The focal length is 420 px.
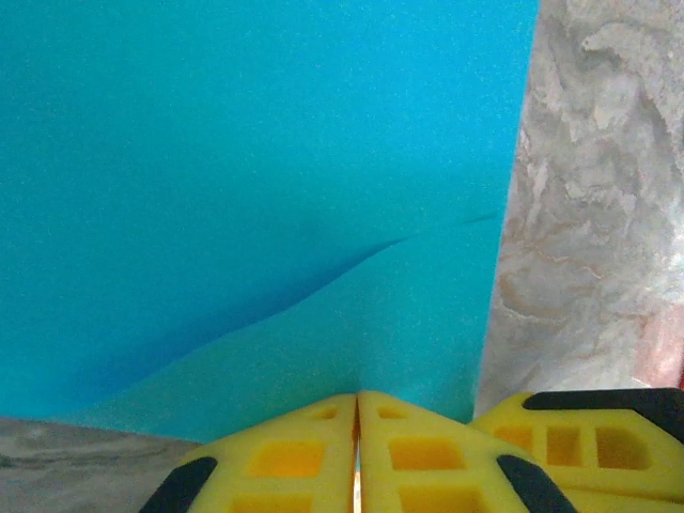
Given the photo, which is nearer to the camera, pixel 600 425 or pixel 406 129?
pixel 406 129

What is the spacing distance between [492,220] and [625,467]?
0.222ft

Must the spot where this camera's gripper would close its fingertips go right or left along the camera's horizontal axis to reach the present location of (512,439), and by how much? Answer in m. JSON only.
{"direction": "right", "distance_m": 0.043}

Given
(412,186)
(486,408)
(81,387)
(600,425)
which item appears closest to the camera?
(81,387)

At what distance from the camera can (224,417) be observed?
7.3cm

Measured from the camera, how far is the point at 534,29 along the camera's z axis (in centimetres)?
8.9

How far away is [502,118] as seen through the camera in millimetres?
90

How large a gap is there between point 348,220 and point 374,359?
0.03 metres

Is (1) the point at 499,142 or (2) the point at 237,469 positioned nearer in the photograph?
(2) the point at 237,469

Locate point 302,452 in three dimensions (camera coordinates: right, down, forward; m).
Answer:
(-0.007, 0.033, 0.071)

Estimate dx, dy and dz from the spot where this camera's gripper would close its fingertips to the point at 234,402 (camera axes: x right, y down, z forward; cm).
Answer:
(-2.1, -1.0, -2.0)

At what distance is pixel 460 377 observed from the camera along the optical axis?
0.11 metres

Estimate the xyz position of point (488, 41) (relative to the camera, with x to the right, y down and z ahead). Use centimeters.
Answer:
(2.8, -4.2, 8.1)

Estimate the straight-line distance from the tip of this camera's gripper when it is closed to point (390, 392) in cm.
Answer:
1.0

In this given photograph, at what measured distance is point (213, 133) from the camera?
57mm

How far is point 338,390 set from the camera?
0.284 feet

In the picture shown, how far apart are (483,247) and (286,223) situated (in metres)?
0.05

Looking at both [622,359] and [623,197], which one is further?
[622,359]

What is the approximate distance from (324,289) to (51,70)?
4.9cm

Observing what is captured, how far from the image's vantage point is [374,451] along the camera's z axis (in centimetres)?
6.5

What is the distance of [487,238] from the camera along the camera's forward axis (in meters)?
0.10

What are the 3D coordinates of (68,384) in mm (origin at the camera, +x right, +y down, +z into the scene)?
(-38, 17, 57)

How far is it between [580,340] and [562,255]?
1.94 inches

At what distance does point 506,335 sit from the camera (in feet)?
0.41

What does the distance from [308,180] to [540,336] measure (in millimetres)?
106

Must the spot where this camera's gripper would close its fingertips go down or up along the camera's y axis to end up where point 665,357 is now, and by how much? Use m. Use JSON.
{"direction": "down", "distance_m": 0.024}

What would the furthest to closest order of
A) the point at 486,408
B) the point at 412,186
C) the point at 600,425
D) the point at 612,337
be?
1. the point at 612,337
2. the point at 486,408
3. the point at 600,425
4. the point at 412,186
